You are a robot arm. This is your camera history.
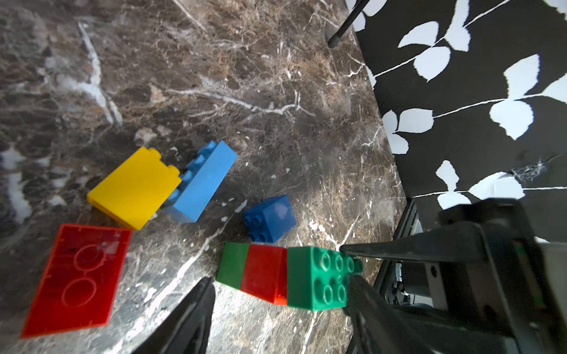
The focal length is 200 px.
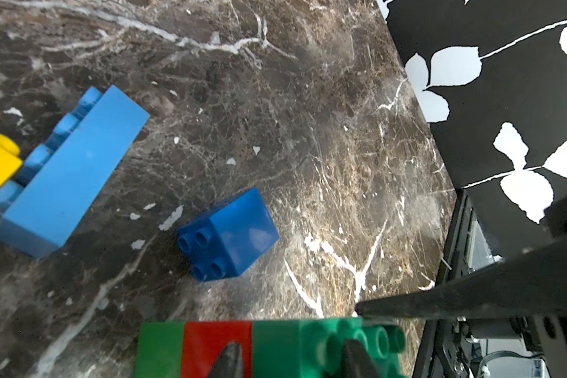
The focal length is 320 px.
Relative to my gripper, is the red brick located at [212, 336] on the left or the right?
left
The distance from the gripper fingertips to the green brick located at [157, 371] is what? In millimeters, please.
67
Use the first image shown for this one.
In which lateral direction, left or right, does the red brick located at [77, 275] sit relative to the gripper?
left
